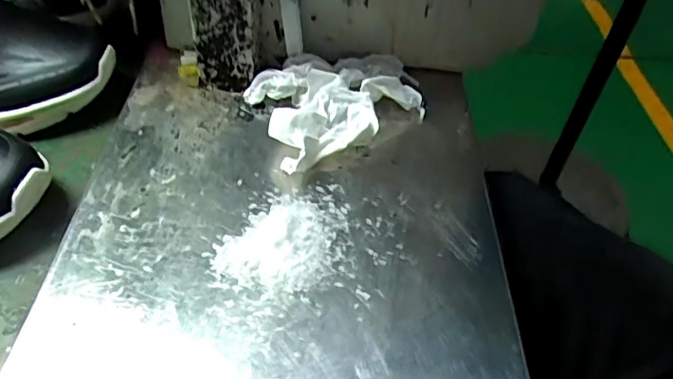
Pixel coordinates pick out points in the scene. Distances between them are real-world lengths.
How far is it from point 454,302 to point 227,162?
15.6 cm

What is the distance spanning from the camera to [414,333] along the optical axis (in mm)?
271

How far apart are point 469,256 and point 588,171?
3.802ft

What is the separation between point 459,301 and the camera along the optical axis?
28.5 centimetres

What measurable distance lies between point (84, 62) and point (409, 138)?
0.22 m

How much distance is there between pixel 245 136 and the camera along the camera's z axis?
356 mm

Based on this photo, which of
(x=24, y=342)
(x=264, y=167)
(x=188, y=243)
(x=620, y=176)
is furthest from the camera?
(x=620, y=176)

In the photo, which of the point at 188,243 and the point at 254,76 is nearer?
the point at 188,243

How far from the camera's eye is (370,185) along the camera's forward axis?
0.34 meters

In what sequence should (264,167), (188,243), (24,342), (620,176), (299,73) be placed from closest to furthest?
(24,342) < (188,243) < (264,167) < (299,73) < (620,176)

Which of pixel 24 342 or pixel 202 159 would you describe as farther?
pixel 202 159

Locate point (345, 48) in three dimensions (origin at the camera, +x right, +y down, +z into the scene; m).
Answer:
(0.007, -0.102, 0.407)

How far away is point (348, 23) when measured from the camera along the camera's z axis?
0.39 metres

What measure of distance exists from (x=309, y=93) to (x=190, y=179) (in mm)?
99

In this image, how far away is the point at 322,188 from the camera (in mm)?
333

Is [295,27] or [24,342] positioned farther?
[295,27]

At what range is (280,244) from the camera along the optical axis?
11.64 inches

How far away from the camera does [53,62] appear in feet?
1.20

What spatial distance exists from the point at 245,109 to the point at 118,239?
0.408ft

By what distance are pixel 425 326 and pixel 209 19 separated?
227 mm

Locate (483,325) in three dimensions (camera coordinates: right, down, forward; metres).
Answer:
(0.073, 0.067, 0.277)

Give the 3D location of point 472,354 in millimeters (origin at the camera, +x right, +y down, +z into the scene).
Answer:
(64, 78, 265)

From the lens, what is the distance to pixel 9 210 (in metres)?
0.30
